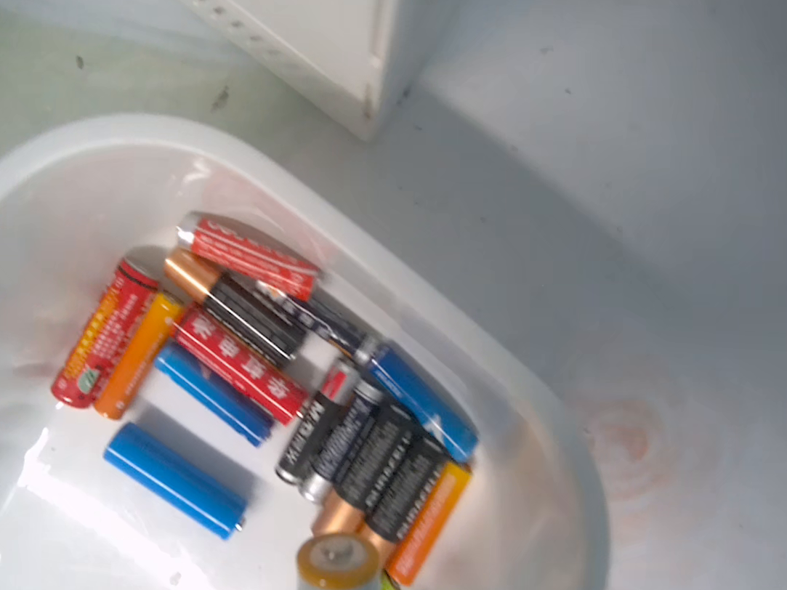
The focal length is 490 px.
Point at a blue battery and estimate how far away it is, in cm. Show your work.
Location: (139, 455)
Edges: (113, 437), (242, 524)
Apparent span = √((242 - 113)² + (524 - 437)²) = 156 px
True span ≈ 5.1 cm
Depth = focal length × true span / apparent span = 490 × 5.1 / 156 = 16.0 cm
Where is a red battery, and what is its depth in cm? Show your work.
Location: (110, 328)
Edges: (68, 405), (141, 270)
Apparent span = √((141 - 68)² + (405 - 270)²) = 153 px
True span ≈ 4.8 cm
Depth = focal length × true span / apparent span = 490 × 4.8 / 153 = 15.4 cm
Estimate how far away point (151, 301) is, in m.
0.157
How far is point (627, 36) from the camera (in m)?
0.157
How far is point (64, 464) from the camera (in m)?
0.173
